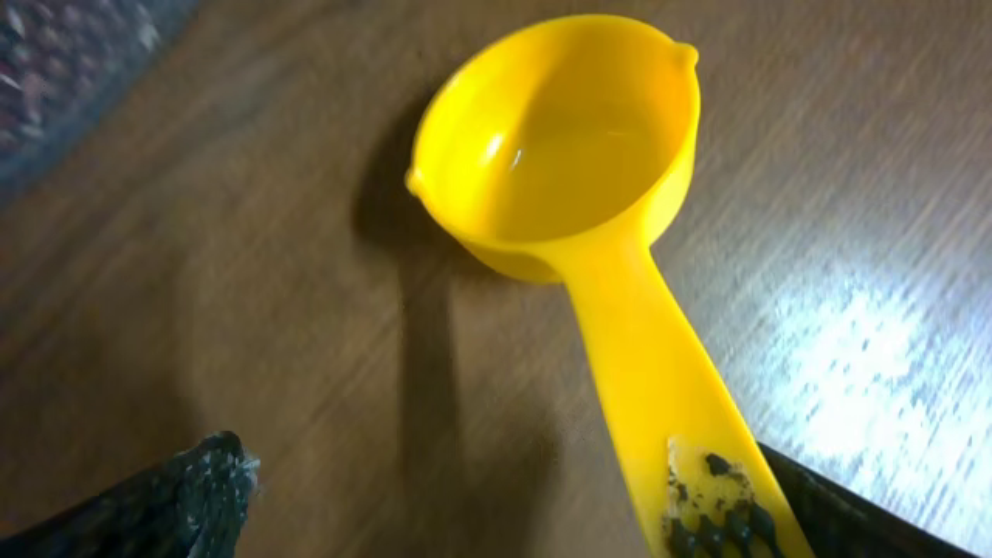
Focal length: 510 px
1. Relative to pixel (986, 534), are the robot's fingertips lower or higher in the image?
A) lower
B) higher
B)
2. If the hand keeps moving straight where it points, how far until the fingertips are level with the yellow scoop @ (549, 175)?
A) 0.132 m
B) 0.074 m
B)
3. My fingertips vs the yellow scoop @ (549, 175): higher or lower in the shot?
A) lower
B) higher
A)
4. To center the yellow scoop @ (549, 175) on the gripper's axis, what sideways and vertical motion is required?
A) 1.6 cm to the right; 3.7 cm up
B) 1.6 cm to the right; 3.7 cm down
A)
